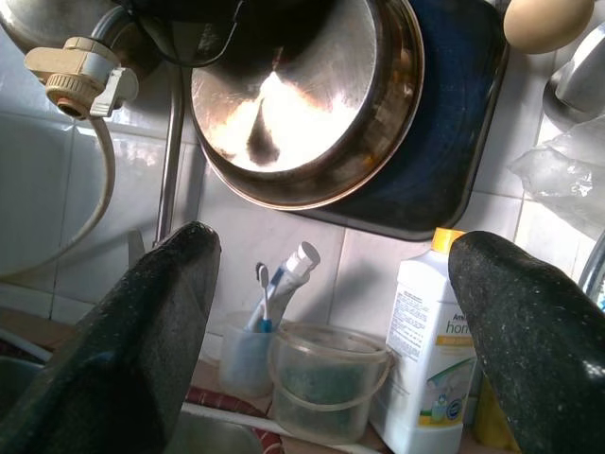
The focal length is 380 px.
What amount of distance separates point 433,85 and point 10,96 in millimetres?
550

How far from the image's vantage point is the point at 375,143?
1.232 ft

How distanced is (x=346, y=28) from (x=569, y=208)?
0.988 ft

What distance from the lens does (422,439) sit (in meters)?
0.361

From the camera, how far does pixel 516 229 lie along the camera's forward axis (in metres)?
0.432

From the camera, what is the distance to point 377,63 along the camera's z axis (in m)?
0.342

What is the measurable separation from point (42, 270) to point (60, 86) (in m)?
0.343

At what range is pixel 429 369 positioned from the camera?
0.354 meters

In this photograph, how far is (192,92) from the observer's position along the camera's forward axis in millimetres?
426

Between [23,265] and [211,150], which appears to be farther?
[23,265]

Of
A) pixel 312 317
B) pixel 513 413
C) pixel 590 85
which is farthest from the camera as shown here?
pixel 312 317

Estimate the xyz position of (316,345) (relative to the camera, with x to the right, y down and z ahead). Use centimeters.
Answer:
(1.2, 12.0, 36.5)

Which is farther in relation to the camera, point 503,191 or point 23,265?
point 23,265

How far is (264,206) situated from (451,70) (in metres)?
0.242

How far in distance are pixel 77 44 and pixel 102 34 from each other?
2.8cm

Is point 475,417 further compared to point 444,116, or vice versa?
point 475,417

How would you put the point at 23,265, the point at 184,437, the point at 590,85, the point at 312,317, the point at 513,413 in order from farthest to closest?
the point at 23,265 → the point at 312,317 → the point at 184,437 → the point at 590,85 → the point at 513,413

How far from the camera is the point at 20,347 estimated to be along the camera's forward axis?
445mm

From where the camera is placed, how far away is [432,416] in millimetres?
361

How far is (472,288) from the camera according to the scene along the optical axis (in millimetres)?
93

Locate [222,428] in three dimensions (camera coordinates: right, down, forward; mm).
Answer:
(-84, 214, 389)

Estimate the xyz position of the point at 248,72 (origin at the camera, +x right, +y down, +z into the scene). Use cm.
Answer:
(-5.8, -15.4, 39.3)

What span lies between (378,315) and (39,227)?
46.7cm
